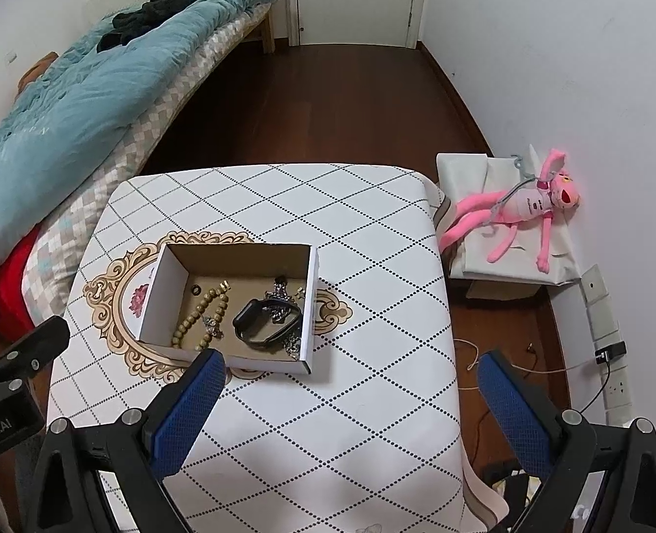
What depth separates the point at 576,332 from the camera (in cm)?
57.5

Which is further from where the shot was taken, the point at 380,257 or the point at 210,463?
the point at 380,257

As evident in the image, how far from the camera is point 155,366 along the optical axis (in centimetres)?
31.4

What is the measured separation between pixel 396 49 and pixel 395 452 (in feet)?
7.740

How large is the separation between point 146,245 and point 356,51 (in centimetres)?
201.2

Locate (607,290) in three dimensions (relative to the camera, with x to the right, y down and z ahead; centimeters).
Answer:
(63.5, 5.6, 47.0)

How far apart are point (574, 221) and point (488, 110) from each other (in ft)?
2.168

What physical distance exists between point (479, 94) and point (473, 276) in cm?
92.0

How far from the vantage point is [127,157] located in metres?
0.531

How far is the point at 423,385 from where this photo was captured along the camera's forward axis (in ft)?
0.980

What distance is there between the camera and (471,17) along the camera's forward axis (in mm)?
926

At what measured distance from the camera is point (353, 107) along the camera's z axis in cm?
130.9

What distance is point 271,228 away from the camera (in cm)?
40.7

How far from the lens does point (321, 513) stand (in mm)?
234

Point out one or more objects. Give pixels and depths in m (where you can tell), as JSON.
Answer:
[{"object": "pink plush toy", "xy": [525, 207], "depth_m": 0.650}, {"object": "wooden bead bracelet", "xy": [206, 315]}, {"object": "black band", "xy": [265, 322]}, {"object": "small dark ring", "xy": [196, 289]}, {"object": "open cardboard box", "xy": [156, 295], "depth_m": 0.297}, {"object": "small table", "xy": [343, 423], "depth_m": 0.284}]

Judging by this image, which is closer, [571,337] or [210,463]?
[210,463]

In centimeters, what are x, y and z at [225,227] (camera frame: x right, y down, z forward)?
(-14.6, -5.5, 41.1)

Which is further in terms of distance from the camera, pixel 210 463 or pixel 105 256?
pixel 105 256
